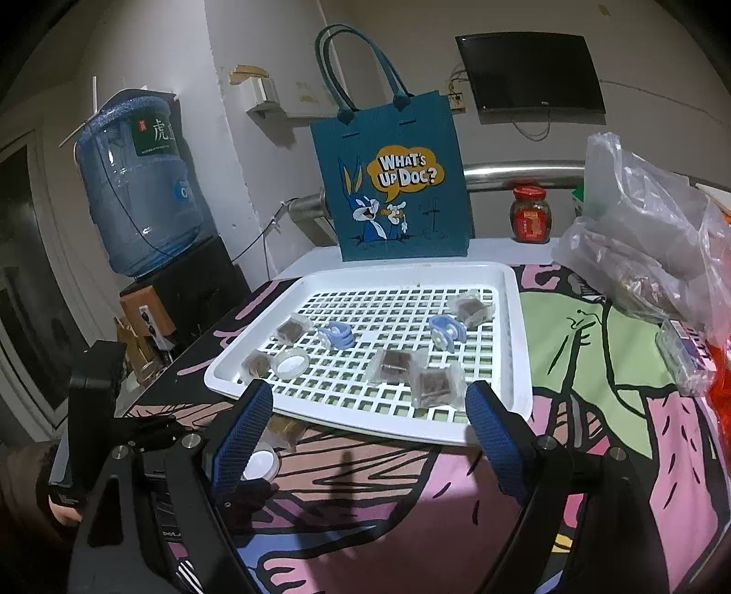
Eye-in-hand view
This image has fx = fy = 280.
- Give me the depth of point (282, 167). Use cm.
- 63.3 centimetres
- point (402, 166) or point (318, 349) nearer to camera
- point (318, 349)
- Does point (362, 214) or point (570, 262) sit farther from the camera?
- point (362, 214)
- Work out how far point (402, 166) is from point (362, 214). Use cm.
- 12.4 centimetres
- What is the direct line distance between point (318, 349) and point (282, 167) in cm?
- 54.2 centimetres
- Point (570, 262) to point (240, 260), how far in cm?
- 70.8 centimetres
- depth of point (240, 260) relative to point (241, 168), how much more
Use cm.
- 14.5 centimetres
